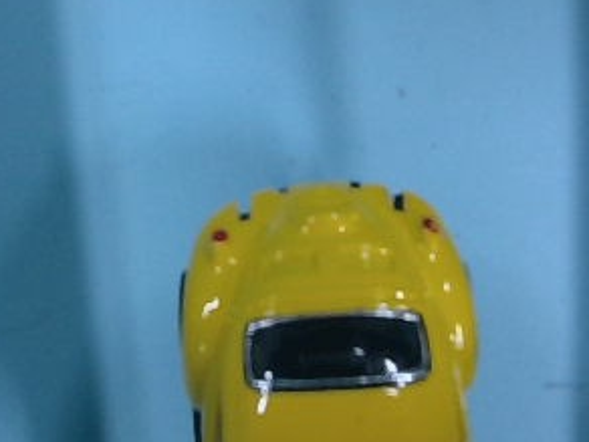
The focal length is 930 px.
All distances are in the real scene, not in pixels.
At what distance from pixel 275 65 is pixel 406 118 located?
0.03 meters

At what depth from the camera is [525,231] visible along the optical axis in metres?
0.19

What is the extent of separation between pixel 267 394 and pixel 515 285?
7.4cm

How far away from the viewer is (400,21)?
17.9cm

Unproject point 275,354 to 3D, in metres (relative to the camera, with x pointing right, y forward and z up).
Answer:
(-0.003, 0.140, -0.020)

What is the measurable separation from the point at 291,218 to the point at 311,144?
3.5 cm

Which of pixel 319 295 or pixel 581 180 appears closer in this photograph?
pixel 319 295

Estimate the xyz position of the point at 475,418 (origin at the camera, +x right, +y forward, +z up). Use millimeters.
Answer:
(38, 199, -42)

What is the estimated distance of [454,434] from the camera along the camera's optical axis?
0.14 m

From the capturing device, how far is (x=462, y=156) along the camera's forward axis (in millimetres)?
186

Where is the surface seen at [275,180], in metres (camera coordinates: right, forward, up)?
(-0.004, 0.185, 0.008)

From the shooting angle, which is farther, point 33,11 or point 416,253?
point 33,11

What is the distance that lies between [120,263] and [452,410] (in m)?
0.08

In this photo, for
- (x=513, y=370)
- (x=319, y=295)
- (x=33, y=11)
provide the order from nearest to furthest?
(x=319, y=295) → (x=33, y=11) → (x=513, y=370)

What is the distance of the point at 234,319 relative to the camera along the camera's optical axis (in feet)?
0.47

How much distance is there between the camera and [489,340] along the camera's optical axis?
0.639 feet

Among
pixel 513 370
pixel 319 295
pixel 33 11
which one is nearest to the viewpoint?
pixel 319 295

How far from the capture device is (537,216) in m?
0.19

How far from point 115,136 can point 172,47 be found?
0.067ft

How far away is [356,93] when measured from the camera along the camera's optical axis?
7.16 inches

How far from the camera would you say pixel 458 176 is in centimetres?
18.7

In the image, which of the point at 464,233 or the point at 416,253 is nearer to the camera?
the point at 416,253

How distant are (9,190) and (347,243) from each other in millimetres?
74
